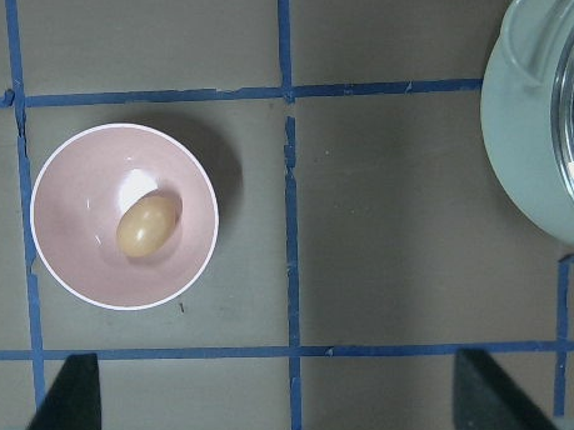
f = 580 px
Question: In the image, does the gripper appear to the left of the pink bowl at <111, 164>? (yes/no)
Answer: No.

Question: Along the horizontal axis, is the egg to the left of the gripper? (yes/no)
Answer: Yes.

Question: For the gripper to move toward the pink bowl at <111, 164>, is the correct image-space direction up or down?
Answer: Up.

